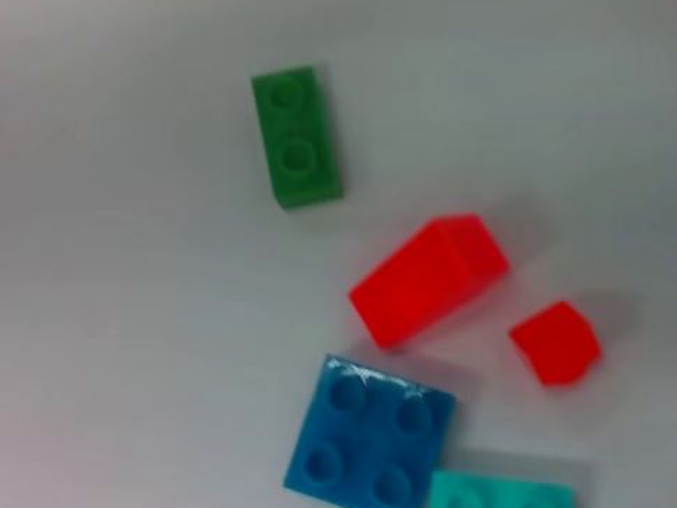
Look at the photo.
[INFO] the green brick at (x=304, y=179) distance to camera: 8.1 in
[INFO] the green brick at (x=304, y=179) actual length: 1.3 in
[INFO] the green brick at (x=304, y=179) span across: 0.6 in
